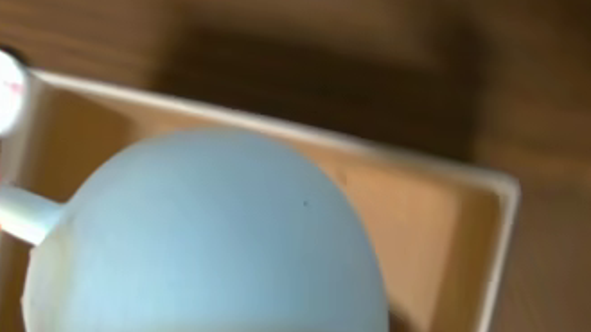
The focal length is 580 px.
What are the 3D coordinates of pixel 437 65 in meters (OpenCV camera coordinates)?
(0.074, -0.052, 0.308)

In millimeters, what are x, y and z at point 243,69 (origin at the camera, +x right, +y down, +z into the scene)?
(-28, -52, 318)

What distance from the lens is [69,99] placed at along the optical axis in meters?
0.24

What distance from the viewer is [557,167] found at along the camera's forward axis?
297 millimetres

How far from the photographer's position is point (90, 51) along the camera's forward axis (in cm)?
32.7

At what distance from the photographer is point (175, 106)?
0.721 feet

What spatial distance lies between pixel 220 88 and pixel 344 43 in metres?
0.07

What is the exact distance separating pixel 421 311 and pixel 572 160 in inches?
4.25

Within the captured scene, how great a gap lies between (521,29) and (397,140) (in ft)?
0.28

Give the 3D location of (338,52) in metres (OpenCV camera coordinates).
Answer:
(0.023, -0.060, 0.314)

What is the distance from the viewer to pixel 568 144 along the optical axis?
29.8cm

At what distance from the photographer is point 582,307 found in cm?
29.0

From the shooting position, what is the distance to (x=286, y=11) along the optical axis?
0.32 meters

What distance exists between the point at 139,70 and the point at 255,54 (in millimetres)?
66

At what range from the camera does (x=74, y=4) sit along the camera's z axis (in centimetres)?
33.1

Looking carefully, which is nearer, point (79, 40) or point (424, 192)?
point (424, 192)

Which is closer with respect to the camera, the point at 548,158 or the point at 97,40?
the point at 548,158

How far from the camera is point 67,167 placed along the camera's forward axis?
0.26 meters

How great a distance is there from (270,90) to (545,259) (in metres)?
0.17

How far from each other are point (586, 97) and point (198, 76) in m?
0.20

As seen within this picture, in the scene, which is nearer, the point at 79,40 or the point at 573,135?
the point at 573,135
